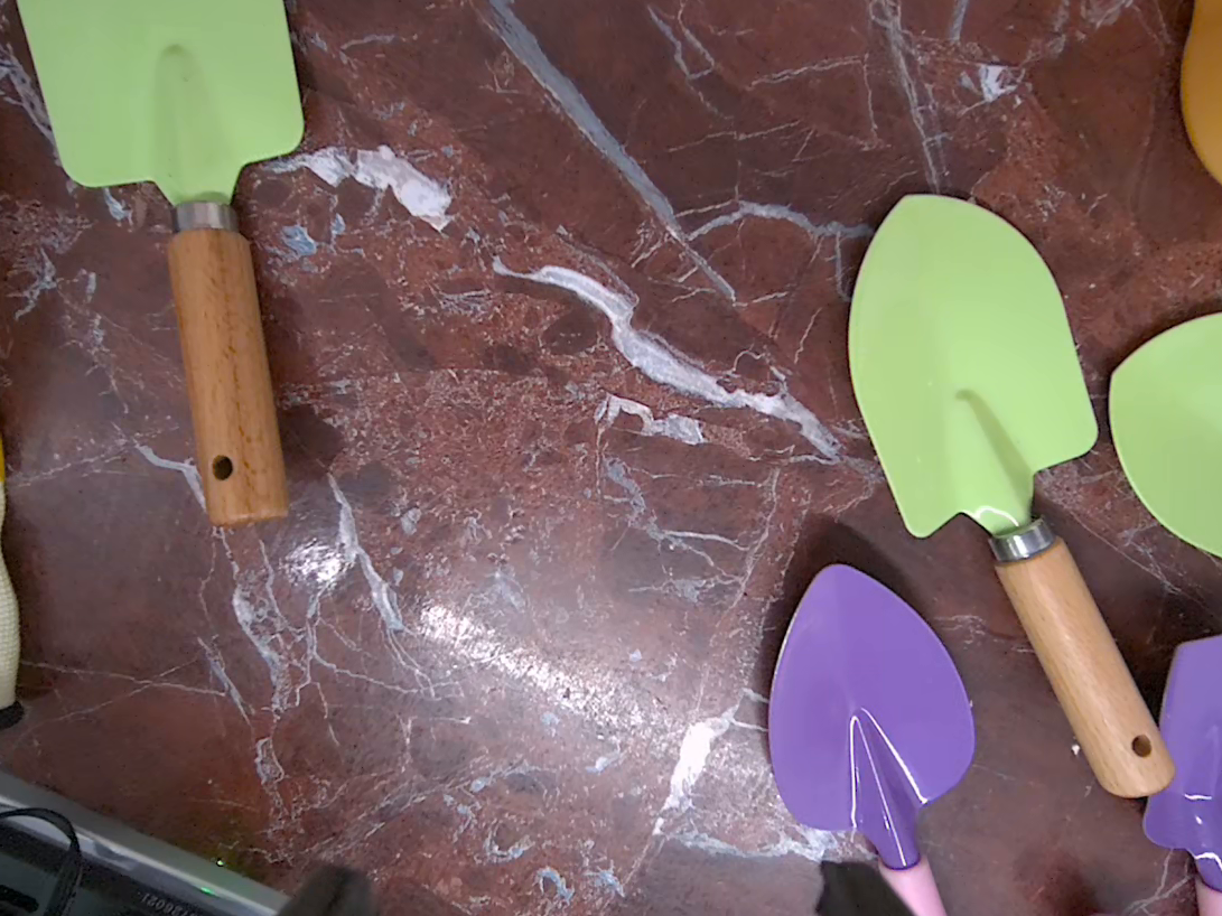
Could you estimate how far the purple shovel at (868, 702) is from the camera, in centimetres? Approximately 26.0 cm.
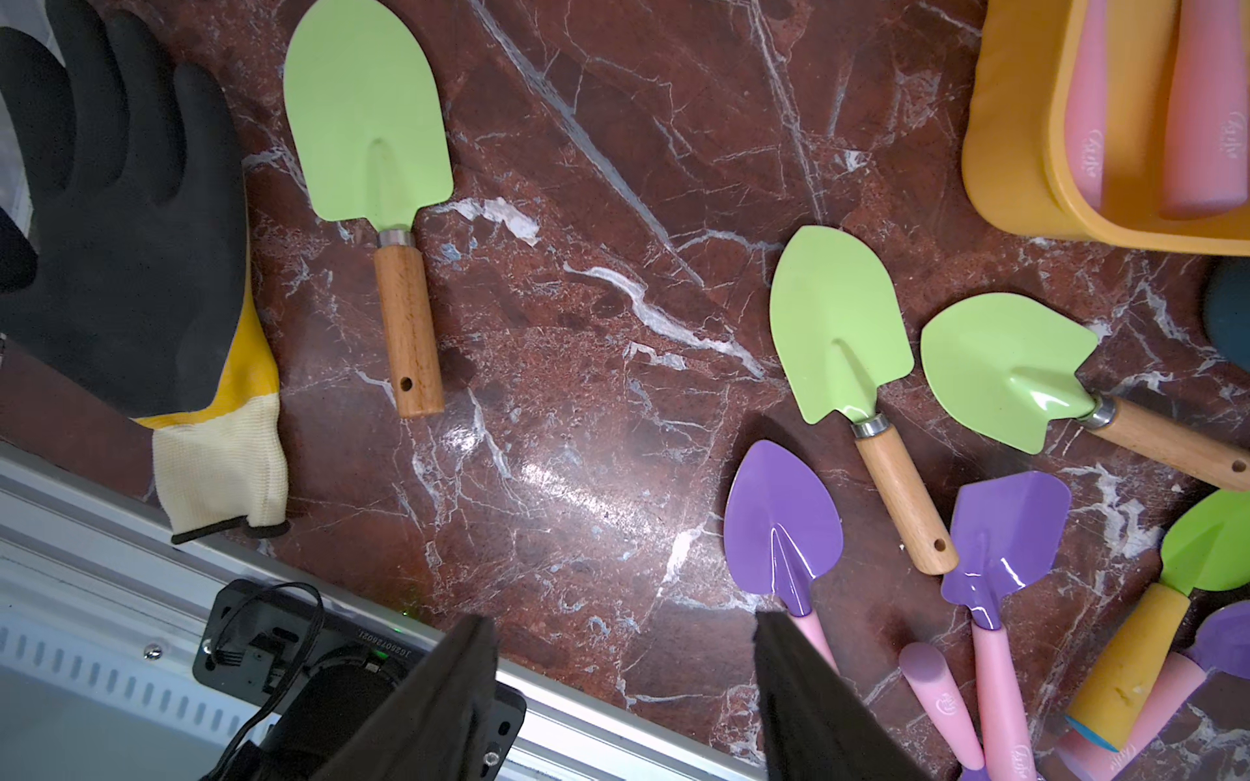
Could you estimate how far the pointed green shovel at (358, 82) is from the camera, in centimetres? Approximately 21.5 cm.
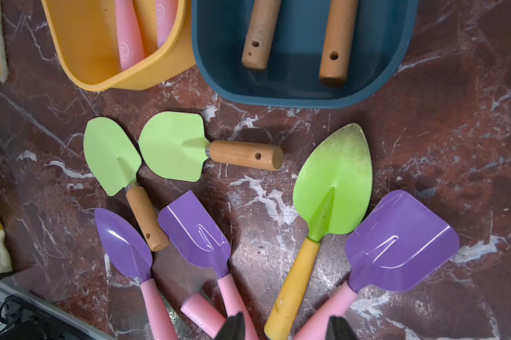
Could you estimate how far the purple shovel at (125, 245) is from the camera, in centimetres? Approximately 34.7 cm.
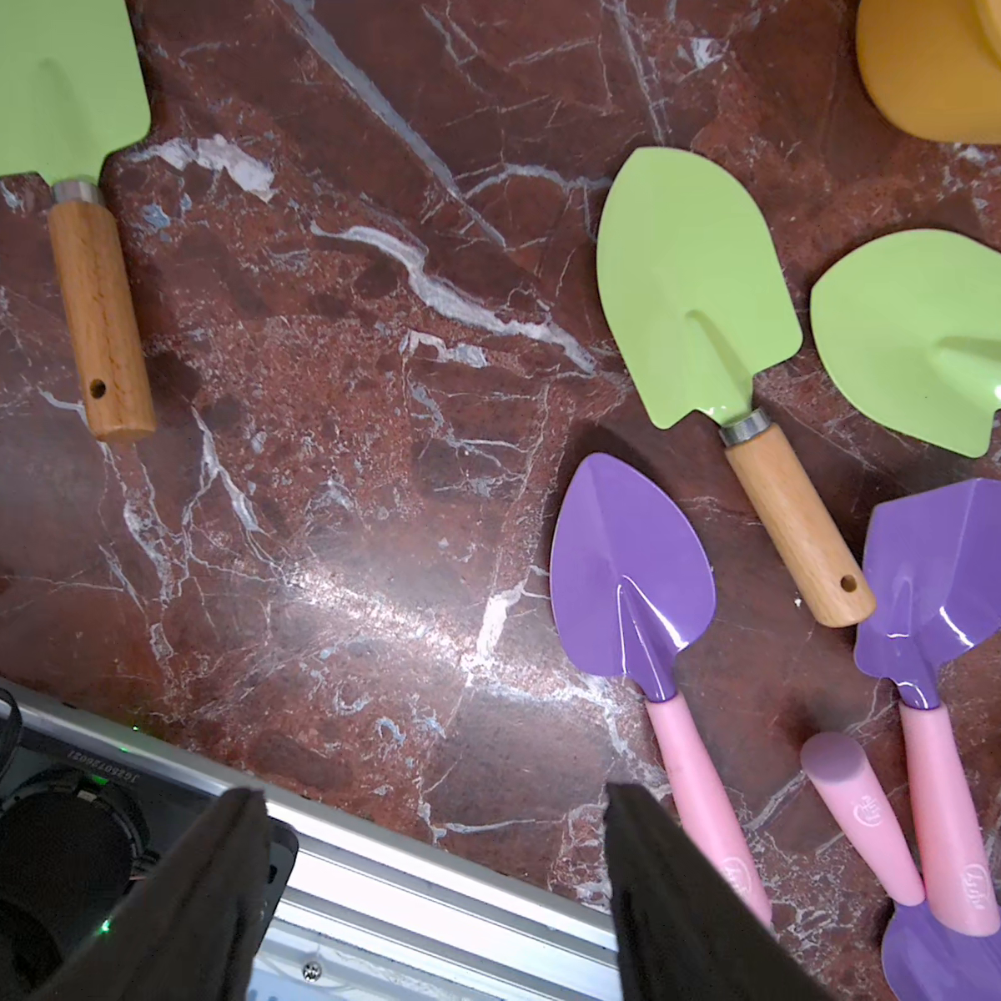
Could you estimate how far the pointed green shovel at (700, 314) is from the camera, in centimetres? Approximately 22.9 cm.
